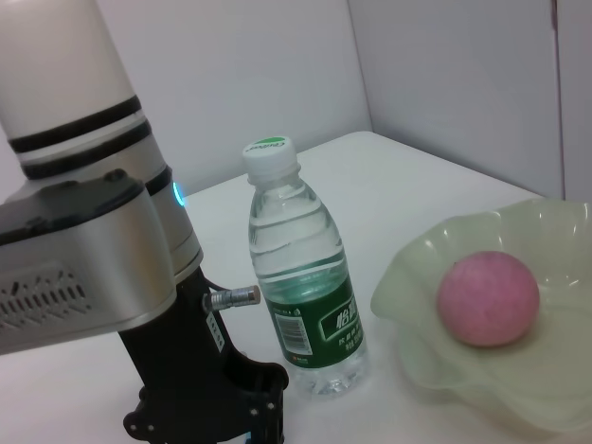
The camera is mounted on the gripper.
<question>Range to the spot at (551, 74)? Measure in cm. A rough figure will do. Answer in JSON.</question>
<answer>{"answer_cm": 50}</answer>
<question>Range to the spot at (575, 333)? Measure in cm. A rough figure will do. Answer in JSON.</question>
<answer>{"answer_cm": 39}</answer>
<question>Which is the more faraway one, the spot at (102, 348) or the spot at (89, 146)? Answer in JSON.</question>
<answer>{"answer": "spot at (102, 348)"}</answer>
<question>Of the spot at (80, 227) and the spot at (354, 20), which lies nearer to the camera? Answer in JSON.</question>
<answer>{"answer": "spot at (80, 227)"}</answer>
<question>How far are the spot at (89, 146) and the spot at (575, 333) from each other? Measure in cm. A rough figure will do. Answer in JSON.</question>
<answer>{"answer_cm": 33}</answer>
<question>Give me the depth of the spot at (46, 337). Measure in cm. A rough figure will do. Answer in JSON.</question>
<answer>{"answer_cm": 22}</answer>
